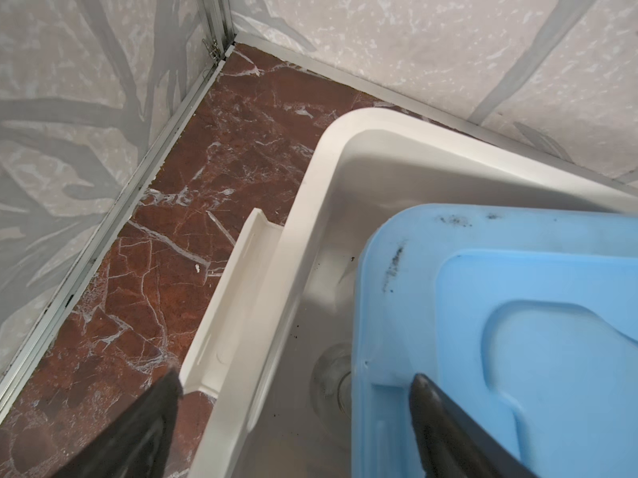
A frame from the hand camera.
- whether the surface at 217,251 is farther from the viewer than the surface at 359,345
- yes
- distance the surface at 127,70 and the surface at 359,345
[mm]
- about 369 mm
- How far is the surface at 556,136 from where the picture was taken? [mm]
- about 382 mm
